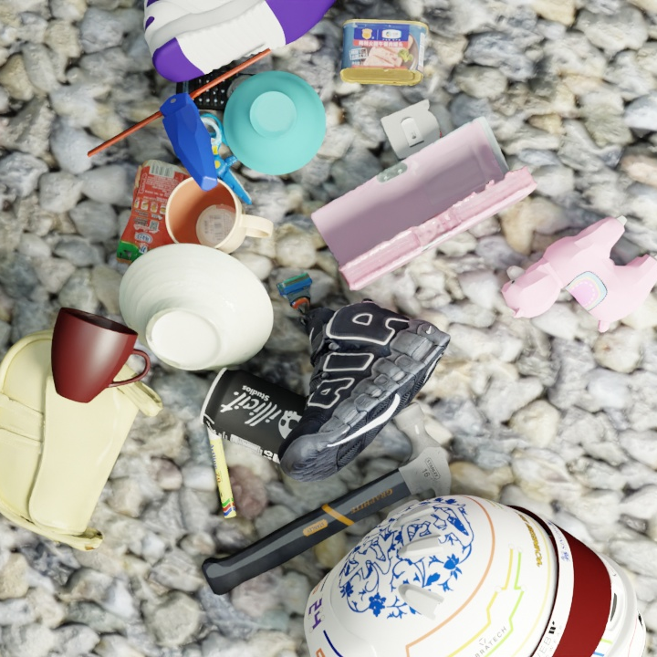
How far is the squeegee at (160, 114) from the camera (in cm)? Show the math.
Edge pixels: (88, 156), (270, 49)
Actual span parallel to the image plane ≈ 23.2 cm
Apparent span = √((270 - 88)² + (156 - 49)²) = 211 px
Focal length ≈ 840 px
Distance from the camera = focal length · actual span / apparent span = 840 · 23.2 / 211 = 92.4 cm
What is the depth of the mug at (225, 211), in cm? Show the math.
Edge pixels: (165, 206), (273, 229)
Actual span parallel to the image plane ≈ 12.5 cm
Apparent span = √((273 - 165)² + (229 - 206)²) = 110 px
Distance from the camera = focal length · actual span / apparent span = 840 · 12.5 / 110 = 95.5 cm
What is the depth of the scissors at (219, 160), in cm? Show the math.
Edge pixels: (210, 113), (244, 203)
Actual span parallel to the image plane ≈ 11.4 cm
Apparent span = √((244 - 210)² + (203 - 113)²) = 96 px
Distance from the camera = focal length · actual span / apparent span = 840 · 11.4 / 96 = 99.8 cm
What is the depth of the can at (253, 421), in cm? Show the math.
Edge pixels: (208, 390), (292, 430)
Actual span parallel to the image plane ≈ 10.5 cm
Apparent span = √((292 - 208)² + (430 - 390)²) = 93 px
Distance from the camera = focal length · actual span / apparent span = 840 · 10.5 / 93 = 94.8 cm
